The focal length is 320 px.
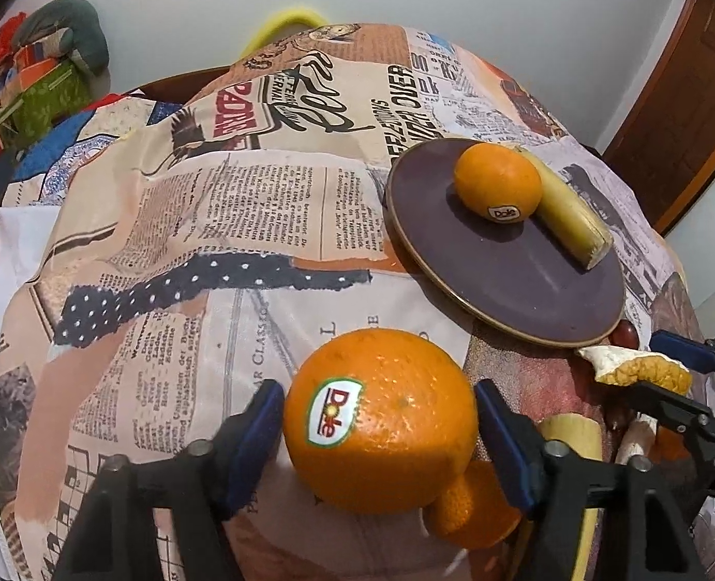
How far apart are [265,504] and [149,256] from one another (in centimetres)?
15.4

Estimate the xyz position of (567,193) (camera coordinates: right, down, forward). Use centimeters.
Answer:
(15.5, -7.5, 19.2)

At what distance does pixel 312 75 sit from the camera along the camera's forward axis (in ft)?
1.123

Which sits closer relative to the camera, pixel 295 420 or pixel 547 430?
pixel 295 420

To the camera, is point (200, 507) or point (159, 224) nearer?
point (200, 507)

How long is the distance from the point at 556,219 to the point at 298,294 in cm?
18.7

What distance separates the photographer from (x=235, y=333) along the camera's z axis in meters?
0.128

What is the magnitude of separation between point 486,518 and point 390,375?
0.064 meters

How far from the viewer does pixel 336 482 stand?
7.6 cm

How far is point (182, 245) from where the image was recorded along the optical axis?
155mm

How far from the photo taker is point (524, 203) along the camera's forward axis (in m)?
0.177

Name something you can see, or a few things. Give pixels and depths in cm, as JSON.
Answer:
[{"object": "large orange", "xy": [379, 424], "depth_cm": 7.7}, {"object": "small mandarin", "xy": [477, 507], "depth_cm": 8.4}]

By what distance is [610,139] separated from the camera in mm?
1531

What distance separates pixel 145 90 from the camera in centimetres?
58.1

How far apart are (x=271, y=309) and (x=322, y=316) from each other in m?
0.023

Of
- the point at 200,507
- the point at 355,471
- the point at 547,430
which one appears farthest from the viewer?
the point at 547,430

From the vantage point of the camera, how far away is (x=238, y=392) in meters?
0.116

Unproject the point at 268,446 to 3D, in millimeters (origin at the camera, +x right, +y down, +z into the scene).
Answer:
(-28, 47, 86)
